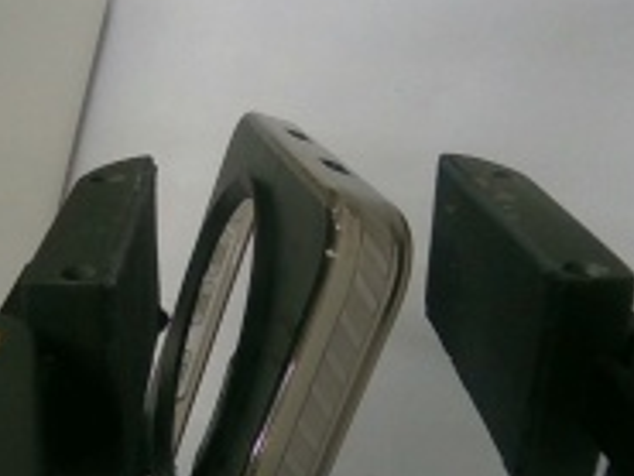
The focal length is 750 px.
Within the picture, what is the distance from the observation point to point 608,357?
8.0cm

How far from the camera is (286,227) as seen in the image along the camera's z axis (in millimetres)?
91

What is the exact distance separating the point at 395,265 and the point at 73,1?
0.29 meters

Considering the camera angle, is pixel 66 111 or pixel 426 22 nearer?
pixel 426 22

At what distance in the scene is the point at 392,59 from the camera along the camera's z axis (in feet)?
0.80

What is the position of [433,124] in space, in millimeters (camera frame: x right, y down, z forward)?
(34, -34, 229)

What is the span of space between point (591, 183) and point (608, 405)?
13.1 centimetres

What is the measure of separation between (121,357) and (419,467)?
150 millimetres

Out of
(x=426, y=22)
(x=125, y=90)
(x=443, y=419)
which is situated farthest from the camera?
(x=125, y=90)

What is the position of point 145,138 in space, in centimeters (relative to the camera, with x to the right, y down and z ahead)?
(-7.2, -4.2, 30.7)

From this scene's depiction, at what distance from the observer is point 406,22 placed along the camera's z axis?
0.797 feet

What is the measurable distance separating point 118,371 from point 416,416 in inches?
5.88

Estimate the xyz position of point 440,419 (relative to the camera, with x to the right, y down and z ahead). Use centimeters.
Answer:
(3.3, 5.0, 21.0)

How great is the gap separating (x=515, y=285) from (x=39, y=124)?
274 millimetres

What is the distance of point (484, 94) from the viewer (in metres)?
0.22

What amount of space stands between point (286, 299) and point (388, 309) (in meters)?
0.01

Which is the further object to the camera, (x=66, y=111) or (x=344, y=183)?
(x=66, y=111)

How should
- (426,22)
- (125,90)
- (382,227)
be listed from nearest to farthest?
(382,227) → (426,22) → (125,90)

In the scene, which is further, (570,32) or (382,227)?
(570,32)

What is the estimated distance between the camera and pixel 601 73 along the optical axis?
20.3 centimetres

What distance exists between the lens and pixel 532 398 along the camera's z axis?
3.24 inches

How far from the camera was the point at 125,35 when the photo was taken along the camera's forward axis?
1.082ft

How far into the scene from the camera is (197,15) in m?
0.30
